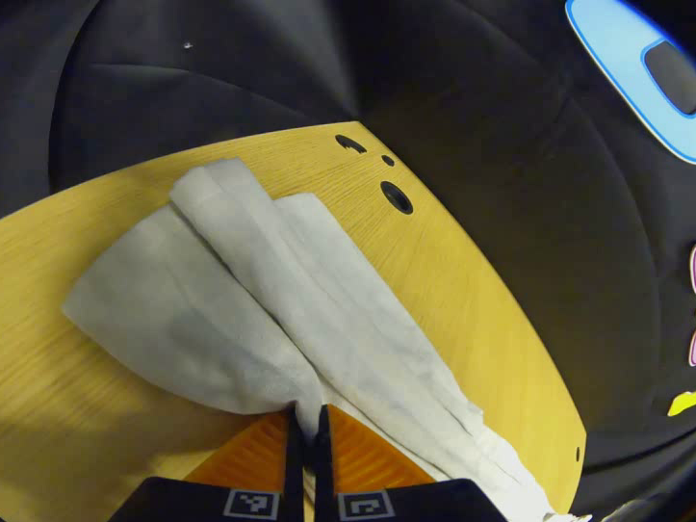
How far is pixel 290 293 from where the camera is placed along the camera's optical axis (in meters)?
0.167

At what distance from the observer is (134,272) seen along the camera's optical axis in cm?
11.7

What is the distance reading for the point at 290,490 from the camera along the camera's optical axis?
0.062 metres

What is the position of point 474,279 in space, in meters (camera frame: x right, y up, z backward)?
(0.188, -0.029, -0.430)

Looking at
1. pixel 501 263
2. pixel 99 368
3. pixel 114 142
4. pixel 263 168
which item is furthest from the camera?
pixel 501 263

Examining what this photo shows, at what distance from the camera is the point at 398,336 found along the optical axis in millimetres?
225

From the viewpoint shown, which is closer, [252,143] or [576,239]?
[252,143]

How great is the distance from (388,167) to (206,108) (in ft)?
1.029

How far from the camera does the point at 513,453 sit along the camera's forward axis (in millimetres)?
231

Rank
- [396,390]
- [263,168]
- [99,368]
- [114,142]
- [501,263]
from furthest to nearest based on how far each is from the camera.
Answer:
[501,263]
[114,142]
[263,168]
[396,390]
[99,368]

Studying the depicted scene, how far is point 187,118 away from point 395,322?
46.3 cm

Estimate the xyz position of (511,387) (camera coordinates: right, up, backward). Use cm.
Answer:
(23.3, -19.2, -35.0)

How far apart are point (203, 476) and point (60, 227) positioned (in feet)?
0.509

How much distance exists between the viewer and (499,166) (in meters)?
0.401

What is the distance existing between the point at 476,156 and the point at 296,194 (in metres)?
0.309

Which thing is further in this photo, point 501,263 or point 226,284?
point 501,263

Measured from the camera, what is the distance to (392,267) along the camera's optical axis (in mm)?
296

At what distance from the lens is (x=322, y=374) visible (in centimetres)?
15.6

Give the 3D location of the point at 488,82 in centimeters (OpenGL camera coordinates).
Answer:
(19.7, 27.1, -31.7)

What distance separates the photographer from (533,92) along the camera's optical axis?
0.288 metres

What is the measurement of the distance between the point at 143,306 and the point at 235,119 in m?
0.449

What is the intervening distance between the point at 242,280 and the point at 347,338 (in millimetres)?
75

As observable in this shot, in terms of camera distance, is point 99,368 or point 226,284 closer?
point 99,368
